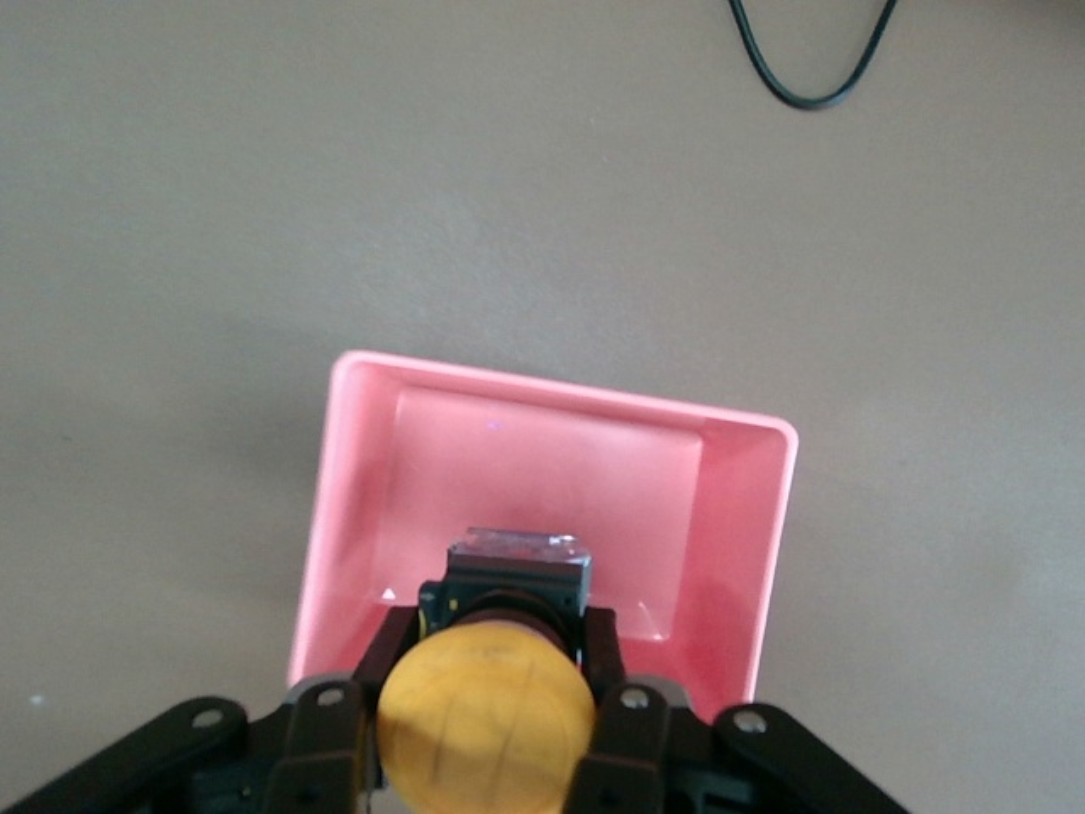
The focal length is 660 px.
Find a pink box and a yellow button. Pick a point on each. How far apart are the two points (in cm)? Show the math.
Pink box: at (668, 487), depth: about 27.1 cm
Yellow button: at (484, 711), depth: about 11.0 cm
Difference across the image: about 6.4 cm
Depth difference = 27.1 - 11.0 = 16.1 cm
Distance = sqrt(difference across the image^2 + depth difference^2) = sqrt(6.4^2 + 16.1^2) = 17.3 cm
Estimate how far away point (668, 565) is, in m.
0.272
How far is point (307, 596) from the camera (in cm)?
19.9
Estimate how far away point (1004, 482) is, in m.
0.283
